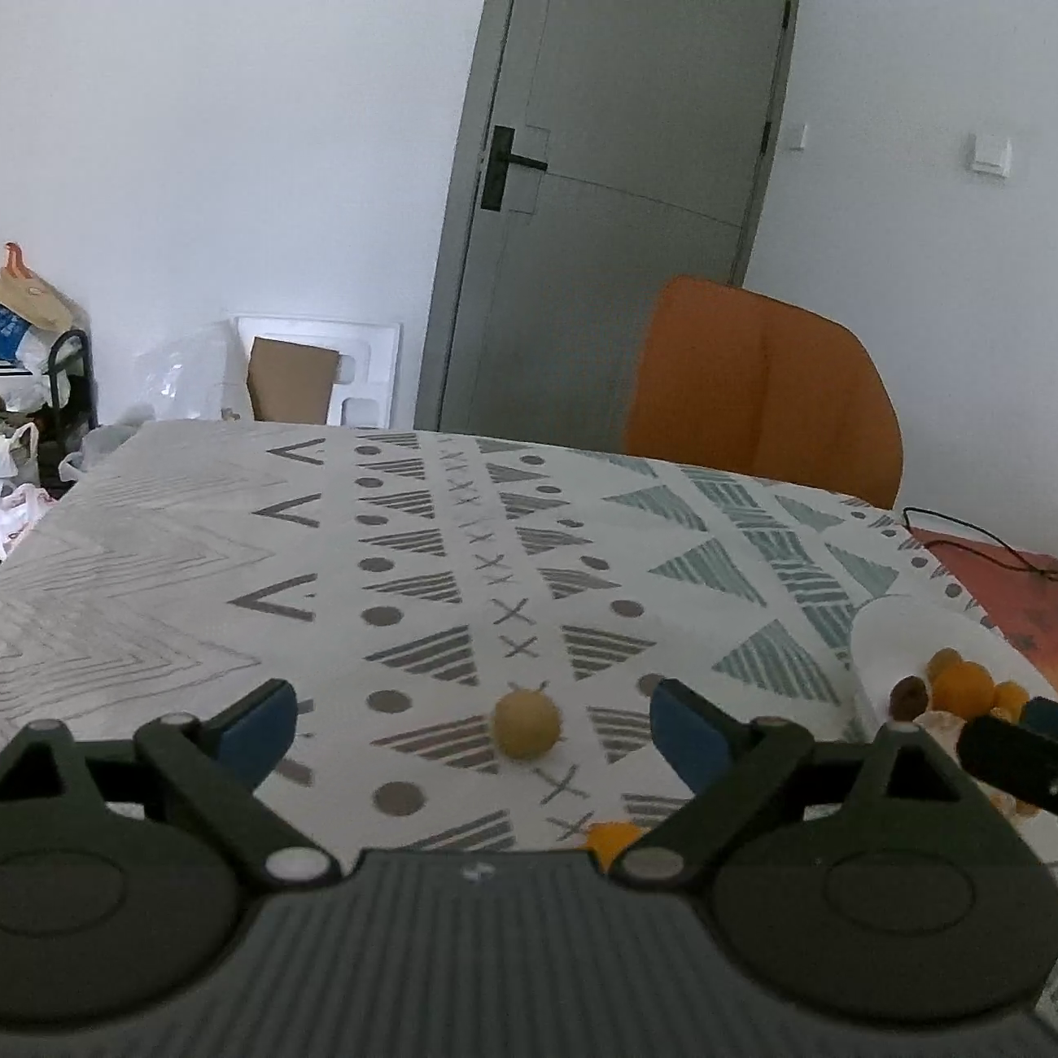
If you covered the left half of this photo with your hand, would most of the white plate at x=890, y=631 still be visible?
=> Yes
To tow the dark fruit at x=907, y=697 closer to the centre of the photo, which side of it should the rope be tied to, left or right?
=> Left
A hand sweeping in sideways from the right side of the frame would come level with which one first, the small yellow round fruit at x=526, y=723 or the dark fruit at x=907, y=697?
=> The dark fruit
